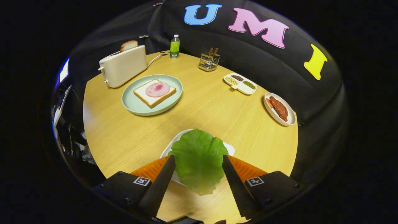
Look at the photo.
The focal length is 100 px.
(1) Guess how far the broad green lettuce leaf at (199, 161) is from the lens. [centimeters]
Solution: 14.4 centimeters
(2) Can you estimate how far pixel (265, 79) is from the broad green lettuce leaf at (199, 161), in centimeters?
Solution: 62.4 centimeters
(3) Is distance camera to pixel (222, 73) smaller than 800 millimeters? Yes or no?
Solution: yes
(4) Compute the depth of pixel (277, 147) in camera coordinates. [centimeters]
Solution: 24.7 centimeters
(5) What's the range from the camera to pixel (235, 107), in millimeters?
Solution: 333 millimeters
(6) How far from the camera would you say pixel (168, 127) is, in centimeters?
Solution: 24.3 centimeters
